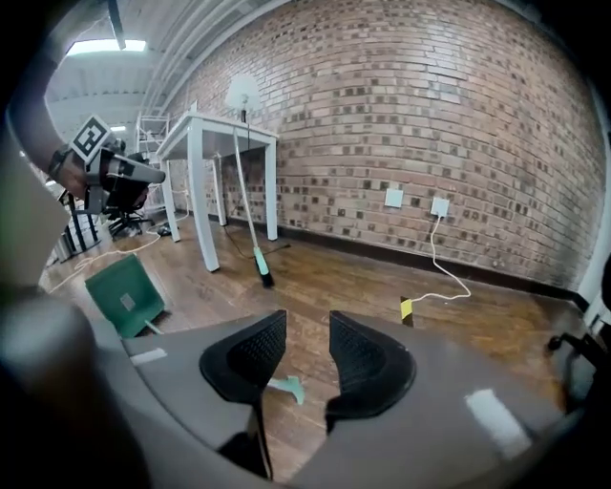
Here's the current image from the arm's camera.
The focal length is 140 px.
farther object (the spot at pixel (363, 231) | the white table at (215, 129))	The spot at pixel (363, 231)
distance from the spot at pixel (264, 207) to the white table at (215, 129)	69 centimeters
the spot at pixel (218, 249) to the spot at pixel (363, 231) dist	96 centimeters
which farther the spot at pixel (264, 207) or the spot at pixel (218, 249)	The spot at pixel (264, 207)
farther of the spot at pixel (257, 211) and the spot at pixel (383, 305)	The spot at pixel (257, 211)
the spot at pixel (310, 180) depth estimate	87 centimeters
